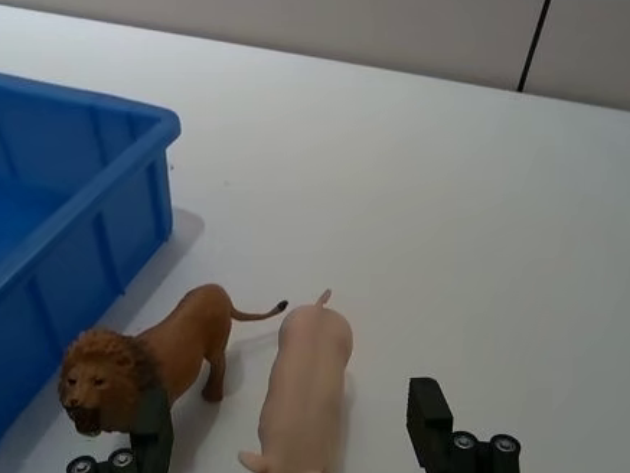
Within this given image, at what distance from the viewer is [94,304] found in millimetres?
267

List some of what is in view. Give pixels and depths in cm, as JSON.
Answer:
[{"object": "side twd blue box", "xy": [45, 94], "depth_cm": 30.3}]

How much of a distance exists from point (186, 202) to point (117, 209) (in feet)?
0.303

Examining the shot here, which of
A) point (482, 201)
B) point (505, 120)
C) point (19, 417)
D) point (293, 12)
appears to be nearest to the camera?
point (19, 417)

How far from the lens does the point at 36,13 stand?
58.5cm

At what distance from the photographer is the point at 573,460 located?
236 mm

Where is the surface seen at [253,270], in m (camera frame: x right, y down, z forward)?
(-0.034, 0.019, 0.311)

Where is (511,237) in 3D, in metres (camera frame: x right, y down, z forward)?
(0.116, 0.001, 0.346)

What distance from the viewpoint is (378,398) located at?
0.253 meters

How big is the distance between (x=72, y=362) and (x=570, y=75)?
45.8cm

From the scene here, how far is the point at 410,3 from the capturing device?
0.490 meters

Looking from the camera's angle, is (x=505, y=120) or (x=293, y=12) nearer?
(x=505, y=120)

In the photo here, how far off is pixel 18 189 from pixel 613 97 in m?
0.460

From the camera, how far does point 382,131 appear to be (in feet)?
1.425

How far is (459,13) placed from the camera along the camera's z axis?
48.3 centimetres

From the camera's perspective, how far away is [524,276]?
12.59 inches

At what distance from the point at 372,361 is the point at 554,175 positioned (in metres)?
0.213

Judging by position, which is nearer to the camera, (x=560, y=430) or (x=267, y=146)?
(x=560, y=430)
